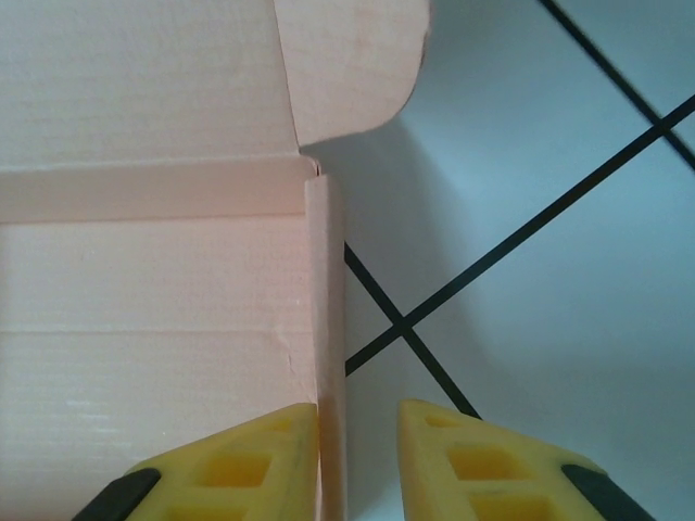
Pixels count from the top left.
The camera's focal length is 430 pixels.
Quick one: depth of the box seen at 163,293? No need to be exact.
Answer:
0.14 m.
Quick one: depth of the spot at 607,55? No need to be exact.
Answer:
0.13 m.
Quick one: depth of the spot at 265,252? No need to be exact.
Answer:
0.14 m.
